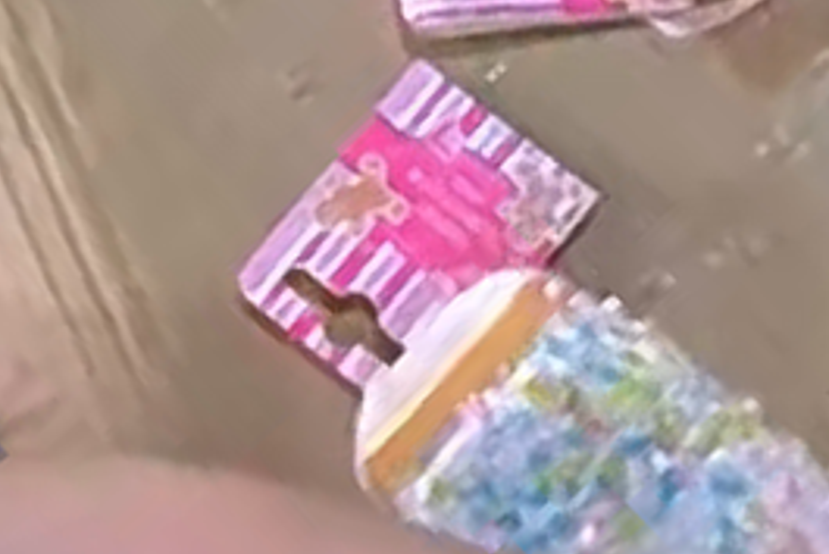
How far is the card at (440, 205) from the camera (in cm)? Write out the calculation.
Opposite edges: (510, 123), (313, 361)
Physical size ≈ 6.1 cm
Apparent size = √((510 − 313)² + (361 − 123)²) = 309 px
Focal length ≈ 2030 px
Distance = focal length × physical size / apparent size = 2030 × 6.1 / 309 = 40.1 cm
